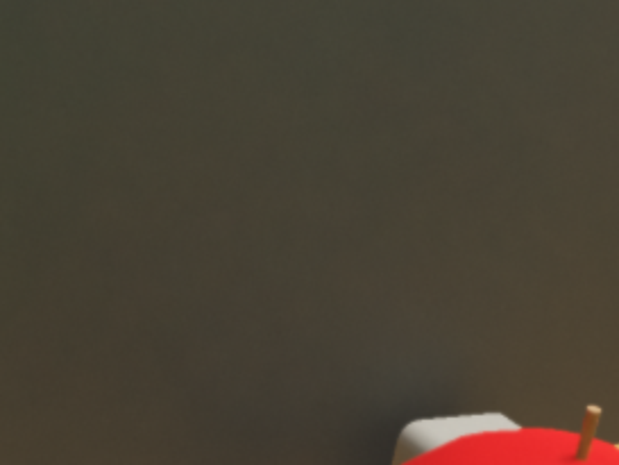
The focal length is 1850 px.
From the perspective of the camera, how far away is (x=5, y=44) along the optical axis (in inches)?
14.09

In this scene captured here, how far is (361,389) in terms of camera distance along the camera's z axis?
18.42 inches

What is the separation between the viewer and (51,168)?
376 mm

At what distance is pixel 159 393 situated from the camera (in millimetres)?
420

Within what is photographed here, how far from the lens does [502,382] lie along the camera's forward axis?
0.507 meters
